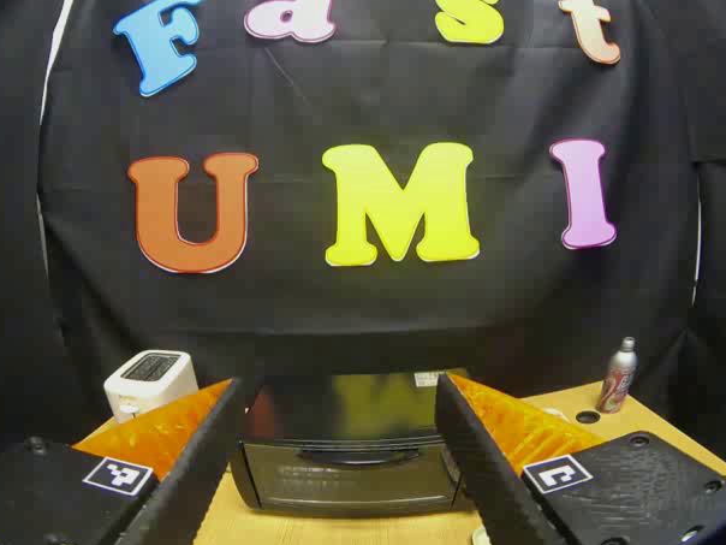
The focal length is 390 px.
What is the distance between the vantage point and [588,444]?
89 millimetres

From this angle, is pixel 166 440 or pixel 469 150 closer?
pixel 166 440

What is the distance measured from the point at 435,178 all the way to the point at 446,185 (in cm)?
3.0

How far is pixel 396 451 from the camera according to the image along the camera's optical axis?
385 millimetres

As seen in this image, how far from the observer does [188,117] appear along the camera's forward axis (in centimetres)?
73.7

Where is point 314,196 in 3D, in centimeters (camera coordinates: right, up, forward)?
(-10.2, 18.0, 78.7)

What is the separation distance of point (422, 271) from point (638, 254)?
58.5 centimetres

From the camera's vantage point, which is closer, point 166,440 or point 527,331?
point 166,440

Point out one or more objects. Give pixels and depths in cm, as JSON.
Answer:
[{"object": "black electric oven", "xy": [346, 446], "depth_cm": 39.1}, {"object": "white toaster", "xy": [149, 379], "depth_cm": 57.3}]

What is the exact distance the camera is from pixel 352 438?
40.8cm

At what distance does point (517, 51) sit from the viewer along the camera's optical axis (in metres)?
0.762

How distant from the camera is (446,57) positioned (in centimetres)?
76.0

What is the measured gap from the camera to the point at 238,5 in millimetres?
699

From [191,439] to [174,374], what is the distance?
0.604m

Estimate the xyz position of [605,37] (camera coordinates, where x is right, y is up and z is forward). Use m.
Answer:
(0.721, 0.723, 0.739)

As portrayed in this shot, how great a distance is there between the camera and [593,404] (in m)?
0.654

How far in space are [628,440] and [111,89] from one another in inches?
42.76

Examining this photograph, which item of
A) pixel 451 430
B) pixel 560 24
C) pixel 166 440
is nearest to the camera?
pixel 166 440
